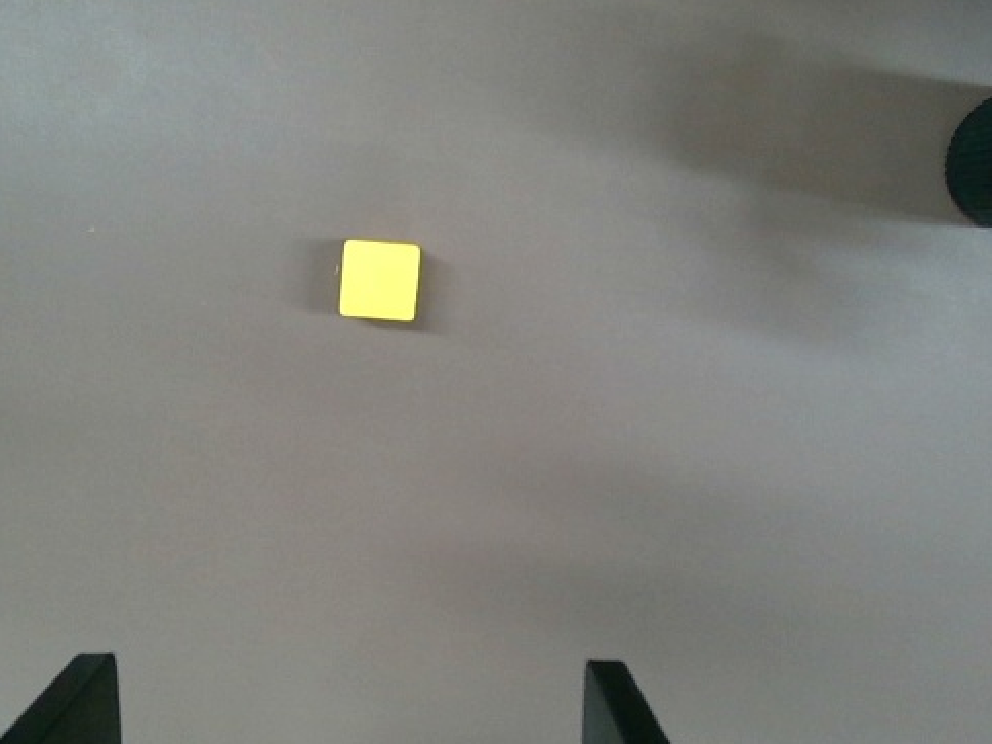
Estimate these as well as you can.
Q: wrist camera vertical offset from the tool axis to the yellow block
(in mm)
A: up: 97 mm
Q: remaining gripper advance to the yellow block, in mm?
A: 372 mm
